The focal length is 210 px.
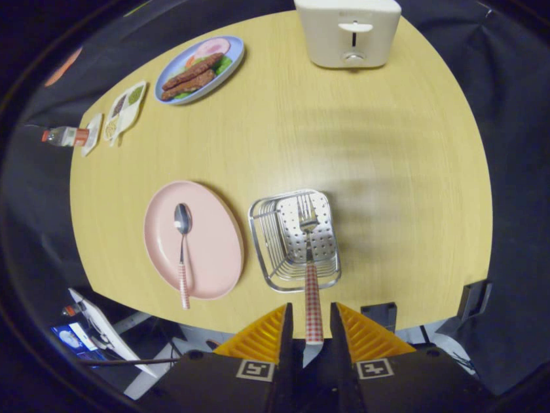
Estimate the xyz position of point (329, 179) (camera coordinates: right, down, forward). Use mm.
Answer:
(73, -42, 277)

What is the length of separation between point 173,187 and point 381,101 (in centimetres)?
35.8

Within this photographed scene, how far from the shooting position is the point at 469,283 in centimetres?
21.7

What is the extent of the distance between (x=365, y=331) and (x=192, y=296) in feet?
1.02

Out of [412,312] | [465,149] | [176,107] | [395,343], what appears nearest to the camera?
[395,343]

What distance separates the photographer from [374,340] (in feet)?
0.24

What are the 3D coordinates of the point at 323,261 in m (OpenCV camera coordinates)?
(0.064, 0.086, 0.274)

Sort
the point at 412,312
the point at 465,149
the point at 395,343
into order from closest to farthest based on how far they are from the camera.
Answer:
the point at 395,343 < the point at 465,149 < the point at 412,312

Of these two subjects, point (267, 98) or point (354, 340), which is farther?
point (267, 98)

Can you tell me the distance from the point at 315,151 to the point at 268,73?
7.40 inches

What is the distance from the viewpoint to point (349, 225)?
0.893ft

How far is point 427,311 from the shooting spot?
0.787ft

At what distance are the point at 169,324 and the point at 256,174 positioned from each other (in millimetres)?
1652

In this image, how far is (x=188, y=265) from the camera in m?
0.34

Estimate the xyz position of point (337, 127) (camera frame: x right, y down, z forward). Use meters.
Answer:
(0.084, -0.130, 0.271)

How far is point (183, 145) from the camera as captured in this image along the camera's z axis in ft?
1.10

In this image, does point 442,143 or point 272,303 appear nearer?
point 442,143

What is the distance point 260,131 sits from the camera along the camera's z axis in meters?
0.30

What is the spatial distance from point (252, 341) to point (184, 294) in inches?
11.11

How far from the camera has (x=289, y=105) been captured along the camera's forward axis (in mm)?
286

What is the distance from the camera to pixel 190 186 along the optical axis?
314mm

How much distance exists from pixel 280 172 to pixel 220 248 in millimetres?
164
